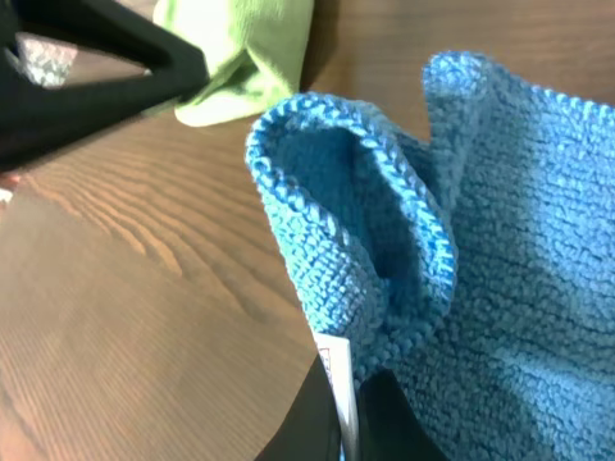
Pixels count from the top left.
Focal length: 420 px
I'm wondering how far the point at (155, 187) is from the point at (144, 402). Report lengths in inches. Answer: Approx. 6.7 inches
Is the point at (569, 48) less than 3 inches away from where the picture was taken? Answer: No
Let me know the depth of the point at (144, 402). Report lengths in inches. Answer: Approx. 11.2 inches
